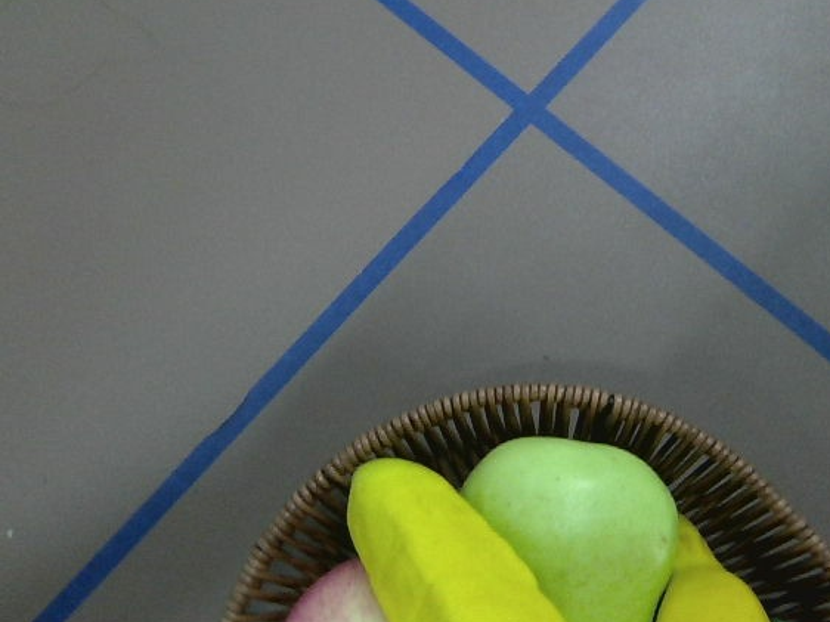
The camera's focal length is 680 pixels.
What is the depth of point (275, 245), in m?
0.306
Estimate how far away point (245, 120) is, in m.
0.316
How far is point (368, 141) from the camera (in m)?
0.313
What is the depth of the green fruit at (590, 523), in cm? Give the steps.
Physical size: about 6.8 cm
Edges: (523, 437), (656, 607)
Size in pixels = sqrt((656 - 523)^2 + (607 - 437)^2) = 216 px
Distance = focal length * physical size / size in pixels = 680 * 6.8 / 216 = 21.4 cm
